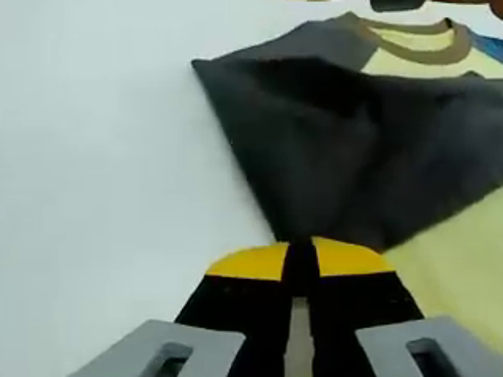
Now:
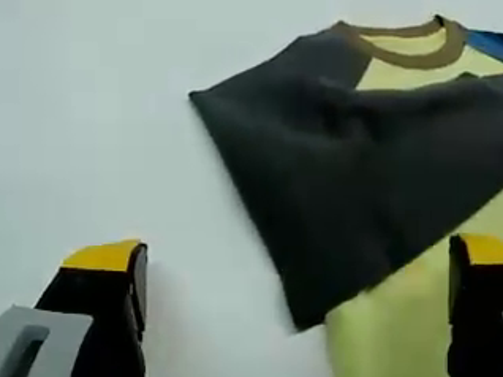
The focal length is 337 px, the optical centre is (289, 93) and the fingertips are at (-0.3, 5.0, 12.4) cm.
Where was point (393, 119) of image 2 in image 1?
[395, 106]
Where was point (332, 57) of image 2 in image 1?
[339, 43]
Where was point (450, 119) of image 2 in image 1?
[452, 113]
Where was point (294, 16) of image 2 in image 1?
[304, 5]
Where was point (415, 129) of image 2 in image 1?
[417, 117]
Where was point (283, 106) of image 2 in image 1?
[285, 82]
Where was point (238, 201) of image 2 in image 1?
[230, 168]
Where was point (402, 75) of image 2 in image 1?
[407, 66]
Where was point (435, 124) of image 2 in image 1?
[438, 115]
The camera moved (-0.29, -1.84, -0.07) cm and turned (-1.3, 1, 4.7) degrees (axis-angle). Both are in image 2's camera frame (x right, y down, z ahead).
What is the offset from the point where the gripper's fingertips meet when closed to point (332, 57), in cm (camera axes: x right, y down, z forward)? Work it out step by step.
Same point in image 1: (339, 43)
Lens distortion: small
Without the rotation = (339, 43) rotated by (1.3, -1, -4.7) degrees = (329, 32)
Disparity in y = 32 - 57 = -25 px
Pixels from centre = 32 - 93 = -61 px
Depth = (focal length × move down - pixels from centre × move ahead) / disparity = (337 × (-1.84) - (-61) × (-0.07)) / (-25) = (-620.08 - 4.27) / (-25) = -624.35 / (-25) = 25.0 cm
Right of the camera = (x - centre x) × depth / focal length = (332 - 289) × 25.0 / 337 = 3.2 cm
Down from the camera = (y - centre y) × depth / focal length = (57 - 93) × 25.0 / 337 = -2.7 cm
From the fingertips = (right, down, depth) - fingertips = (3.2, -2.7, 25.0) - (-0.3, 5.0, 12.4) = (3.5, -7.7, 12.6) cm
Between the fingers? no
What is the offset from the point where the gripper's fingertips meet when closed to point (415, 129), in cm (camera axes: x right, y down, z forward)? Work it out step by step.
Same point in image 1: (417, 117)
Lens distortion: small
Without the rotation = (417, 117) rotated by (1.3, -1, -4.7) degrees = (411, 99)
Disparity in y = 99 - 129 = -30 px
Pixels from centre = 99 - 93 = 6 px
Depth = (focal length × move down - pixels from centre × move ahead) / disparity = (337 × (-1.84) - 6 × (-0.07)) / (-30) = (-620.08 - (-0.42)) / (-30) = -619.66 / (-30) = 20.7 cm
Right of the camera ≈ 8.1 cm
Down from the camera ≈ 2.3 cm
From the fingertips = (right, down, depth) - fingertips = (8.1, 2.3, 20.7) - (-0.3, 5.0, 12.4) = (8.4, -2.7, 8.3) cm
Between the fingers? no
